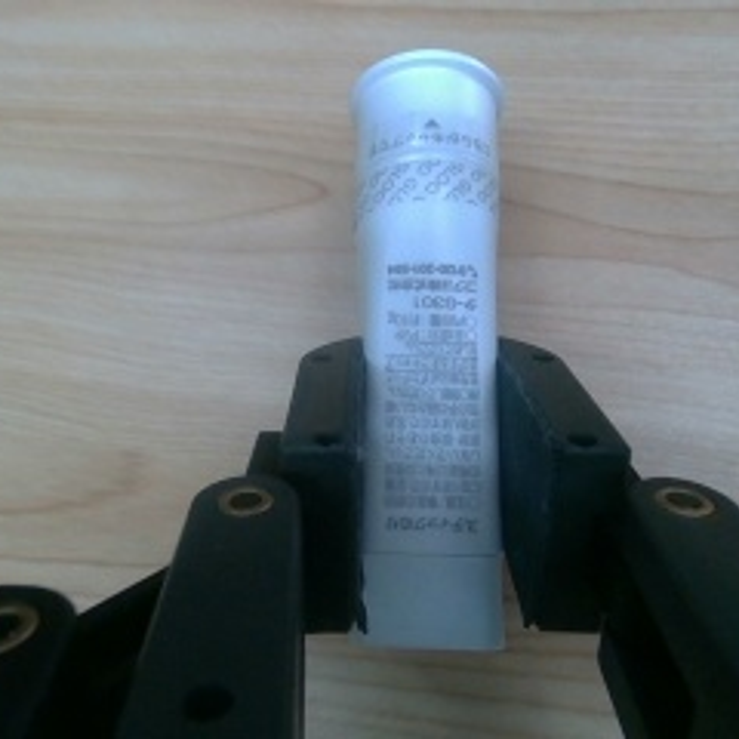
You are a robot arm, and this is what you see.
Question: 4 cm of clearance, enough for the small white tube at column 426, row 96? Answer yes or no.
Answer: Yes

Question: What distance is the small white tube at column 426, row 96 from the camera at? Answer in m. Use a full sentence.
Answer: The distance between the lens and the small white tube at column 426, row 96 is 0.092 m.

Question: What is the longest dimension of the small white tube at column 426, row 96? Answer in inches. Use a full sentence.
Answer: Physically, the small white tube at column 426, row 96 is about 3.1 in in length.

